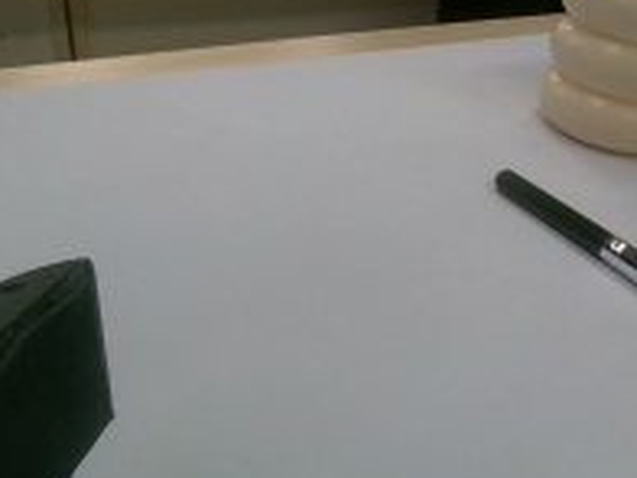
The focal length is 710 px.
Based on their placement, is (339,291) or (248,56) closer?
(339,291)

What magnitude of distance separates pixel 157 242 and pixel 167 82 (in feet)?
0.59

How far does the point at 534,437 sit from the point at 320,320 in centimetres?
8.7

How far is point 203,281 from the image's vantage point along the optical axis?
0.28 meters

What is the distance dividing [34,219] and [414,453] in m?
0.19

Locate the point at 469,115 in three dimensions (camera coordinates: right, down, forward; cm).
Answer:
(9.6, -7.8, 43.9)

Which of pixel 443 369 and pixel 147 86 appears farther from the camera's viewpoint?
pixel 147 86

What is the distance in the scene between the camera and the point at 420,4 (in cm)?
190.3

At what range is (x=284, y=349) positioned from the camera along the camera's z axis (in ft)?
0.82

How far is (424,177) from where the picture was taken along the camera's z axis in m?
0.36

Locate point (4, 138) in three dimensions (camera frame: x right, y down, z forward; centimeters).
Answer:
(-15.9, -5.2, 37.1)

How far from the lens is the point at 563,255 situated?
1.020 ft

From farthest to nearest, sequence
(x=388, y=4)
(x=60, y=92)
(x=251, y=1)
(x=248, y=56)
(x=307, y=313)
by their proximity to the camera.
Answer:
1. (x=388, y=4)
2. (x=251, y=1)
3. (x=248, y=56)
4. (x=60, y=92)
5. (x=307, y=313)

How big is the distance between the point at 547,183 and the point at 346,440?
0.21m

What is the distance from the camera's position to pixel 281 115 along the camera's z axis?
0.42 m

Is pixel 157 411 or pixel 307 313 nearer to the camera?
pixel 157 411

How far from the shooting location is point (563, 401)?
0.23 m

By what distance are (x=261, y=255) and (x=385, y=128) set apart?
5.96 inches

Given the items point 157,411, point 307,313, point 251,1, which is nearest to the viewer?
point 157,411

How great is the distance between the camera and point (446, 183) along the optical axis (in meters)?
0.36

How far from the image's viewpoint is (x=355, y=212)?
1.087ft

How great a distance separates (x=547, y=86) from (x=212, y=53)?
10.47 inches

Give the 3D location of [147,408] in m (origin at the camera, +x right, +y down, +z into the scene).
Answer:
(-0.053, 0.053, 0.224)
